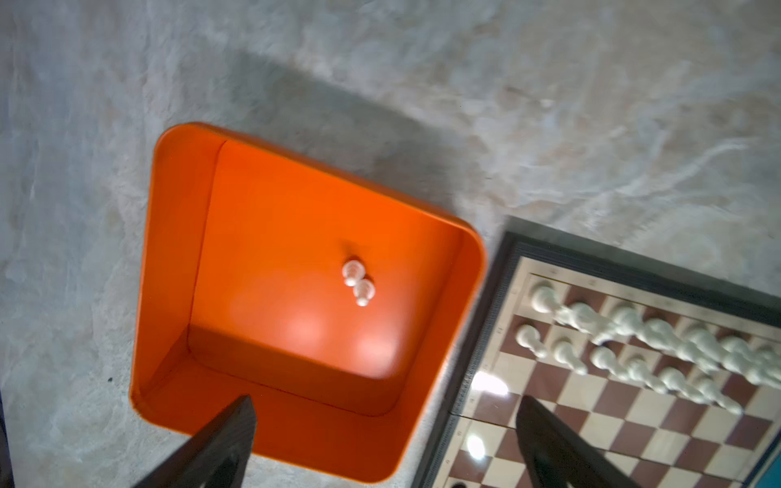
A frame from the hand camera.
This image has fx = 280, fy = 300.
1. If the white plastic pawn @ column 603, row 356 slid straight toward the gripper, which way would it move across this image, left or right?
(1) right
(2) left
(2) left
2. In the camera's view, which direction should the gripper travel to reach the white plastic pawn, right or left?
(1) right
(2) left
(1) right
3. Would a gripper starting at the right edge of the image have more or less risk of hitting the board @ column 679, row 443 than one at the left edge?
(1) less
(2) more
(2) more
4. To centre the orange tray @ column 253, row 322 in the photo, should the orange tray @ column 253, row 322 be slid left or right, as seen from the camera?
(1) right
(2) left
(1) right
